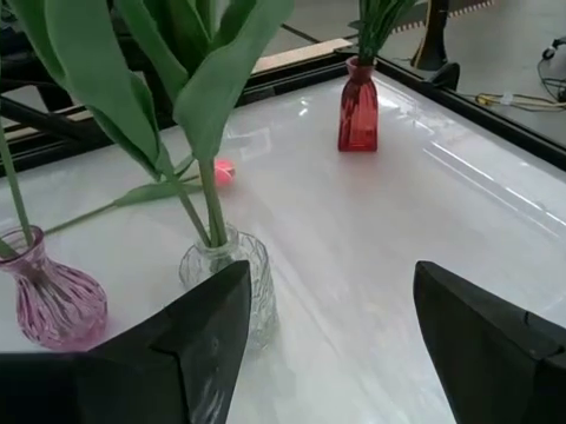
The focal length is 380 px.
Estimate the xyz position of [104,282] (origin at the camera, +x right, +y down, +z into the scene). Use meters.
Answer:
(-0.176, 0.069, 0.381)

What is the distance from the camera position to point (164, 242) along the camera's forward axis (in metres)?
0.415

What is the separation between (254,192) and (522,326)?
0.407m

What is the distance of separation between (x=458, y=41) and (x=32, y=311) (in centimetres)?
349.9

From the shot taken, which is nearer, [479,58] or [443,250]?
[443,250]

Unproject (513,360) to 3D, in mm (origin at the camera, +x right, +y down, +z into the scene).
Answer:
(39, 25, 62)

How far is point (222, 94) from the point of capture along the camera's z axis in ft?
0.473

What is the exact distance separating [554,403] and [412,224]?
362 millimetres

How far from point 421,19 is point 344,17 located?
2.409 ft

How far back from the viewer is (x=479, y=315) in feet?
0.234

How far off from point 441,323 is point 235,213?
0.363m

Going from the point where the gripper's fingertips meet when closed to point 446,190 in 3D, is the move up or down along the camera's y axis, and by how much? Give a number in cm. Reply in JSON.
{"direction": "up", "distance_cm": 4.4}

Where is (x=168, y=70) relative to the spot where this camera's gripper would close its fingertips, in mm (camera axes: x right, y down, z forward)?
(-58, -72, 35)

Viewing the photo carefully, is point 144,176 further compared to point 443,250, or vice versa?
point 144,176

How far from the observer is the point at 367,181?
0.459 meters

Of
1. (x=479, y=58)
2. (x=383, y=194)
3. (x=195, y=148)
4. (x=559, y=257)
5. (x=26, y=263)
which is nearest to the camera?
(x=195, y=148)

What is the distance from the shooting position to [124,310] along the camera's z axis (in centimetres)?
35.4

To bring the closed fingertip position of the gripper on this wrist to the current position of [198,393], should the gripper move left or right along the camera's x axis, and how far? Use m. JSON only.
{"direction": "left", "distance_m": 0.029}

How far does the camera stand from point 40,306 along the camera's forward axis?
28.3 centimetres

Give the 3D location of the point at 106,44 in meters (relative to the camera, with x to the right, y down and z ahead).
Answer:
(-0.055, -0.053, 0.121)

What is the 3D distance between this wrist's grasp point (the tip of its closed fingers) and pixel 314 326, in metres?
0.230

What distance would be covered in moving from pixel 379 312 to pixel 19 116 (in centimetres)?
49.7

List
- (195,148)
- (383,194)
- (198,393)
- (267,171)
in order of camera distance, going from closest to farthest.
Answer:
(198,393) → (195,148) → (383,194) → (267,171)

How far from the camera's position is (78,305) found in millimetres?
297

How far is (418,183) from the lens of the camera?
449mm

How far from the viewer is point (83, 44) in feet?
0.386
